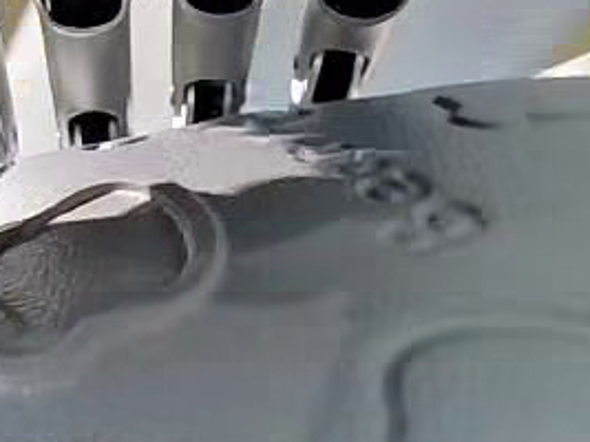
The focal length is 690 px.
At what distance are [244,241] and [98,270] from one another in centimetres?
1.8

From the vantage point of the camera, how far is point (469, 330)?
0.07 metres

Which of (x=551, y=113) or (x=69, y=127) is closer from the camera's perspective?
(x=551, y=113)

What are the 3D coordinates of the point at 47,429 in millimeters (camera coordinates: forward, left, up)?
(63, 24, -20)

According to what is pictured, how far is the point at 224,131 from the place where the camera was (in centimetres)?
10.7

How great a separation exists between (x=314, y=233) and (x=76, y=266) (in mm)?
29

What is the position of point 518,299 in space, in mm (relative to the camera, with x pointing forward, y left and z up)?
(78, -23, -8)

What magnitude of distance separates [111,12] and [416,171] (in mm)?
76

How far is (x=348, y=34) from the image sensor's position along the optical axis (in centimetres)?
14.1

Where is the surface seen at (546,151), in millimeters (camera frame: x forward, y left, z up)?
(96, -31, 8)

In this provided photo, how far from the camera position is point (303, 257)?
0.272ft

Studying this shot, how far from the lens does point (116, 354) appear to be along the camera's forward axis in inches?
2.77

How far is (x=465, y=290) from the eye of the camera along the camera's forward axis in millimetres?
79

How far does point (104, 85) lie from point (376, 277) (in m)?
0.10

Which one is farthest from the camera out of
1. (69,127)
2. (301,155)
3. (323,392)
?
(69,127)

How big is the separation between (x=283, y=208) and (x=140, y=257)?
19 millimetres

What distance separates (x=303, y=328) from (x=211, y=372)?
0.036 ft

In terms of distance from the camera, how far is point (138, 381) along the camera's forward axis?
0.07 m

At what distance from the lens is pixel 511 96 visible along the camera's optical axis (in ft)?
0.34

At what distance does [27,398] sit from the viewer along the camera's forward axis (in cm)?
6.6

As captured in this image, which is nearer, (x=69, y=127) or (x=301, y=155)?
(x=301, y=155)

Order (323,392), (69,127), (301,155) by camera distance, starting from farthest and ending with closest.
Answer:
(69,127)
(301,155)
(323,392)
